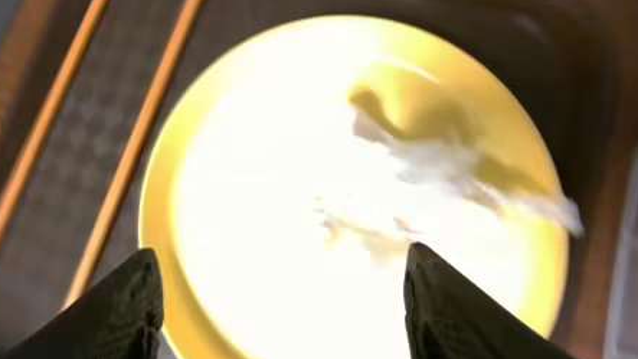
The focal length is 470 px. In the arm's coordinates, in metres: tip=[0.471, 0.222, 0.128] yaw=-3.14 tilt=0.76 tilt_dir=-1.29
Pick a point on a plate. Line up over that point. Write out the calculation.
Plate: at (282, 312)
Spot straight below the gripper: (346, 272)
Gap right in the picture ≈ -0.030 m
Gap up in the picture ≈ -0.018 m
Picture right, in the arm's axes = (cos(yaw), sin(yaw)) = (cos(-3.14), sin(-3.14)) = (-1.000, -0.002)
Picture up, in the arm's axes = (-sin(yaw), cos(yaw)) = (0.002, -1.000)
Move = gap right × picture right + gap up × picture up = -0.030 × (-1.000, -0.002) + (-0.018) × (0.002, -1.000) = (0.030, 0.018) m
Target = tip + move = (0.471, 0.222) + (0.030, 0.018) = (0.501, 0.240) m
Distance to move = √(0.030² + 0.018²) = 0.035 m
Already lined up (within 0.02 m)? 0.035 ≥ 0.02, so no
